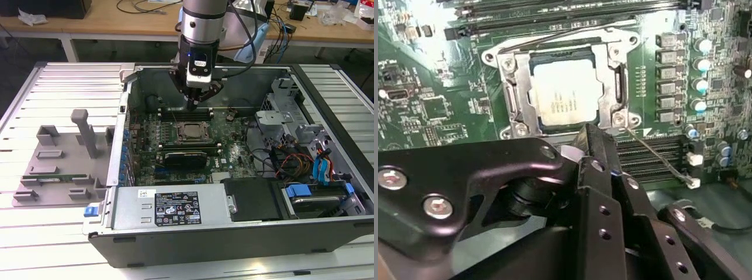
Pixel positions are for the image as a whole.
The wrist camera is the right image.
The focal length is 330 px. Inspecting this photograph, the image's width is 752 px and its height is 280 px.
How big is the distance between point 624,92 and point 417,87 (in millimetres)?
142

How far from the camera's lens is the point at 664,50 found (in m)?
0.220

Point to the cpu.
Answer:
(563, 93)

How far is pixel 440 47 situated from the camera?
0.218 meters

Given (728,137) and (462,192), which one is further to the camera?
(728,137)

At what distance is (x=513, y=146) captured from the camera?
0.106 m

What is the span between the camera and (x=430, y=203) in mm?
69

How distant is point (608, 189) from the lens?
112 mm

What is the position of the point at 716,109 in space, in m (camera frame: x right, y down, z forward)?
(0.111, -0.022, 0.239)

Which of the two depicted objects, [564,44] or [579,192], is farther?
[564,44]

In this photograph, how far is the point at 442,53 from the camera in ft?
0.719

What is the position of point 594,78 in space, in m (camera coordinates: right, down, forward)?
(0.020, -0.041, 0.221)

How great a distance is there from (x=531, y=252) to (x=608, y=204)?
30 mm

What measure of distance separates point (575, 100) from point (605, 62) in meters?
0.032

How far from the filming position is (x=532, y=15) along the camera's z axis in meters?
0.209

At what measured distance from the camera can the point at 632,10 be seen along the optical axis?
0.684ft

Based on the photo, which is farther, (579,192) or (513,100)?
(513,100)

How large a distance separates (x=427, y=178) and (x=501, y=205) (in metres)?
0.035
